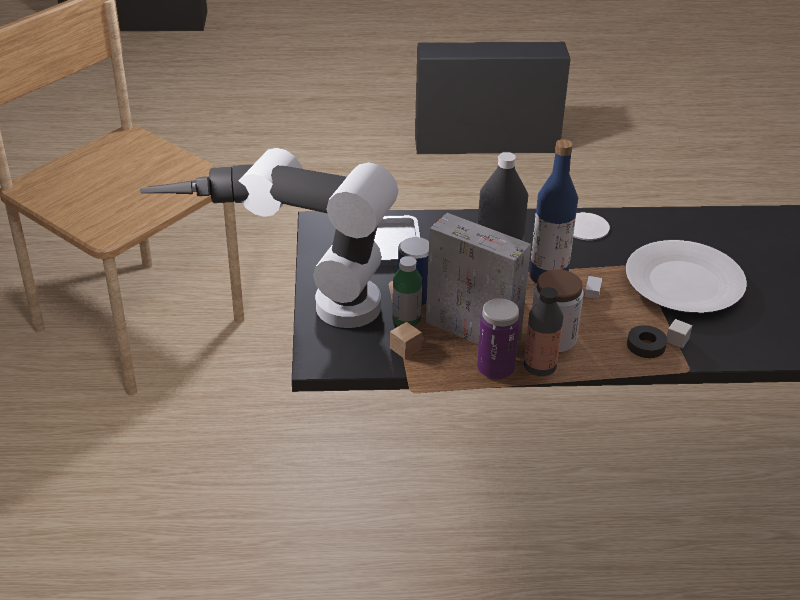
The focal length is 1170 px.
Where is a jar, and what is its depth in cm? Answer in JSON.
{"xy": [498, 338], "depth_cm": 200.1}
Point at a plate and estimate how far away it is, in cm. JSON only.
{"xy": [686, 276], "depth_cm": 230.6}
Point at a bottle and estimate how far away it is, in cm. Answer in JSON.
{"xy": [407, 293], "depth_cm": 212.5}
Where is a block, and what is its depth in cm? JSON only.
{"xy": [593, 287], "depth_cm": 224.9}
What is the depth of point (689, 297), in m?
2.25
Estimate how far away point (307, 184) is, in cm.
211.2
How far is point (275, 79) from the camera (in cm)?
429.6
